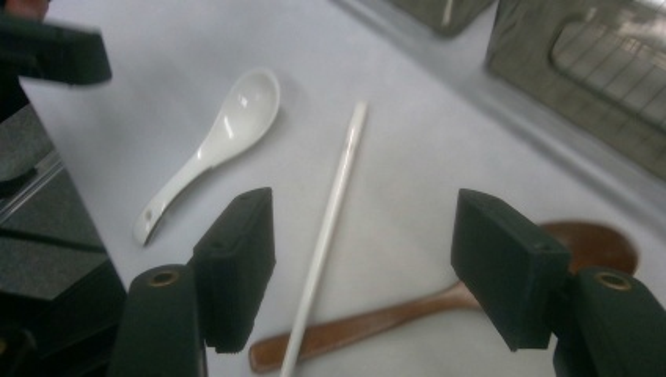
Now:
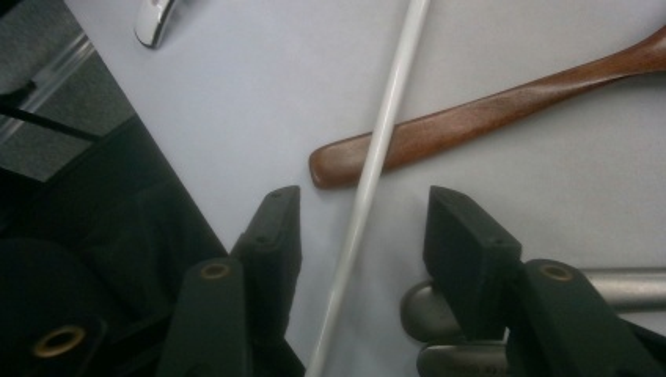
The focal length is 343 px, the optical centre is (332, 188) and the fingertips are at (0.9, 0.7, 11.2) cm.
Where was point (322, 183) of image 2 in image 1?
[258, 366]
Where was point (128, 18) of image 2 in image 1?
[128, 219]
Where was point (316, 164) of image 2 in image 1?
[254, 352]
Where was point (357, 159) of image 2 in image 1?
[282, 351]
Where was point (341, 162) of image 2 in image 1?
[271, 352]
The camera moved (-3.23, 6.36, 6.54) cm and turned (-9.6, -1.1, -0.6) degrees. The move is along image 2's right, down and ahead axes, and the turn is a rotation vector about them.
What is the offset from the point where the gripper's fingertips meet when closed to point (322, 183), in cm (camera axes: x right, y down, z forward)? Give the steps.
In image 1: (258, 366)
Lens distortion: small
With the camera's turn undone = (258, 366) rotated by (9.6, 1.1, 0.6) degrees = (268, 297)
Disparity in y = 297 - 183 = 114 px
Pixels from centre = 297 - 188 = 109 px
Depth = (focal length * move down - pixels from centre * move ahead) / disparity = (343 * 6.36 - 109 * 6.54) / 114 = (2181.48 - 712.86) / 114 = 1468.62 / 114 = 12.9 cm
Right of the camera = (x - centre x) * depth / focal length = (322 - 332) * 12.9 / 343 = -0.4 cm
Down from the camera = (y - centre y) * depth / focal length = (183 - 188) * 12.9 / 343 = -0.2 cm
From the fingertips = (right, down, depth) - fingertips = (-0.4, -0.2, 12.9) - (0.9, 0.7, 11.2) = (-1.3, -0.9, 1.7) cm
Would closing now pinch that exact spot? no
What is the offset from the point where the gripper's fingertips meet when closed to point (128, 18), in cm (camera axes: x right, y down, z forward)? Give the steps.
In image 1: (128, 219)
Lens distortion: small
With the camera's turn undone = (128, 219) rotated by (9.6, 1.1, 0.6) degrees = (137, 159)
Disparity in y = 159 - 18 = 141 px
Pixels from centre = 159 - 188 = -29 px
Depth = (focal length * move down - pixels from centre * move ahead) / disparity = (343 * 6.36 - (-29) * 6.54) / 141 = (2181.48 - (-189.66)) / 141 = 2371.14 / 141 = 16.8 cm
Right of the camera ~ -10.1 cm
Down from the camera ~ -8.5 cm
From the fingertips = (right, down, depth) - fingertips = (-10.1, -8.5, 16.8) - (0.9, 0.7, 11.2) = (-11.0, -9.2, 5.6) cm
Would closing now pinch that exact spot? no
